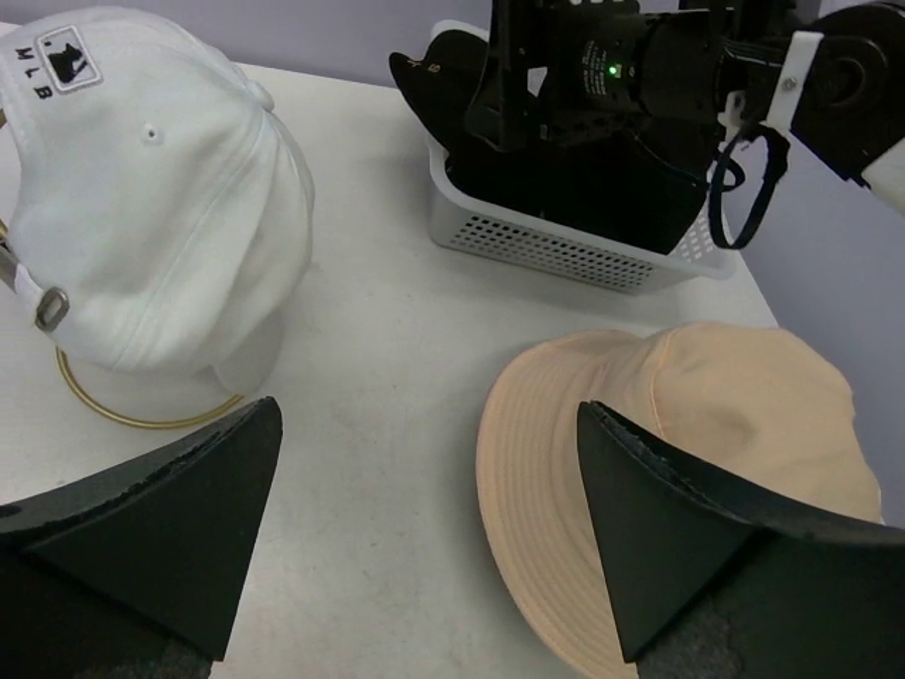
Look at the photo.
Query: If the camera image were accidentally flipped horizontally twice, which side of the gripper would the tan hat at (750, 410) be on, left or right?
Result: Right.
Query: Which border of the frame, right or left, lies furthest from the tan hat at (750, 410)?
Result: Left.
